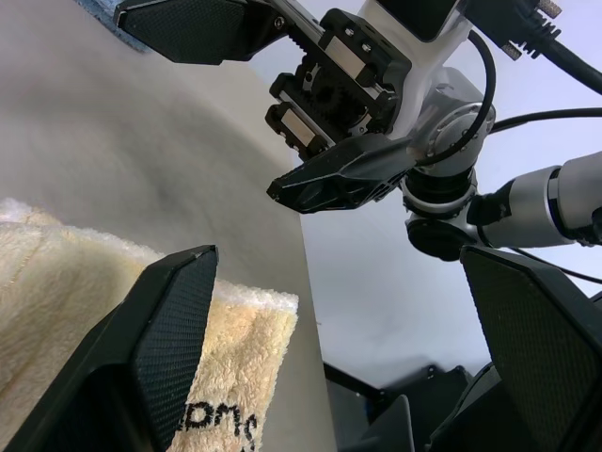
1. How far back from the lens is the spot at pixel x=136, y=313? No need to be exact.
The camera sees the spot at pixel x=136, y=313 at a depth of 7 centimeters.
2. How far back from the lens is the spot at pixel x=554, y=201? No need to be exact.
The camera sees the spot at pixel x=554, y=201 at a depth of 28 centimeters.
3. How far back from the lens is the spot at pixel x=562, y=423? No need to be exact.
The camera sees the spot at pixel x=562, y=423 at a depth of 6 centimeters.
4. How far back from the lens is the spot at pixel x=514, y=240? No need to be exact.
The camera sees the spot at pixel x=514, y=240 at a depth of 31 centimeters.
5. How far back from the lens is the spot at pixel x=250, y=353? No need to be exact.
The camera sees the spot at pixel x=250, y=353 at a depth of 15 centimeters.
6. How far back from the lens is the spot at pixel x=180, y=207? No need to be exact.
The camera sees the spot at pixel x=180, y=207 at a depth of 26 centimeters.
